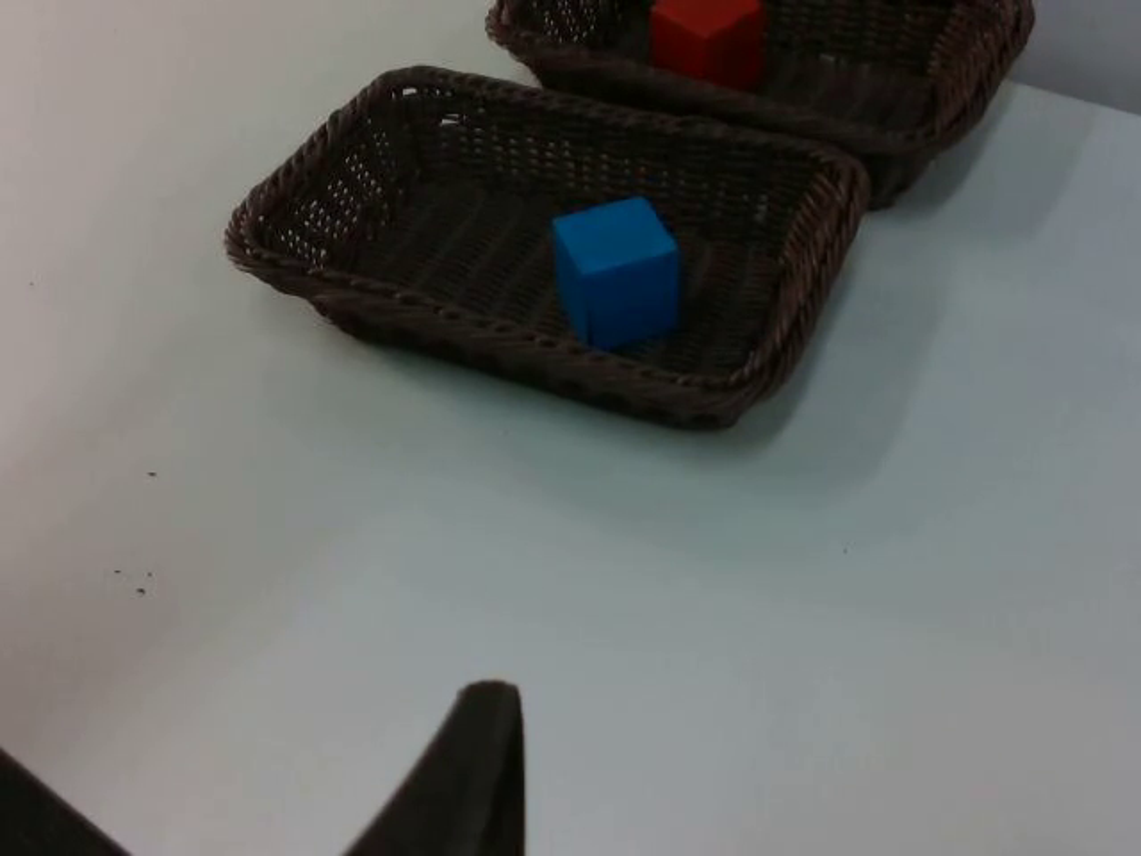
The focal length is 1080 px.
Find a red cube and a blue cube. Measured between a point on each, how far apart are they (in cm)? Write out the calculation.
Red cube: at (706, 40), depth ≈ 63.5 cm
Blue cube: at (615, 254), depth ≈ 51.3 cm
Offset in the image plane ≈ 15.8 cm
Depth offset = 63.5 - 51.3 = 12.2 cm
Distance = √(offset in the image plane² + depth offset²) = √(15.8² + 12.2²) = 20.0 cm
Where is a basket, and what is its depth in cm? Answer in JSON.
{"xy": [405, 222], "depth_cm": 62.3}
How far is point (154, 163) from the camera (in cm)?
70.1
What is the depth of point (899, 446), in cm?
51.3
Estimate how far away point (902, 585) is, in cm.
46.1
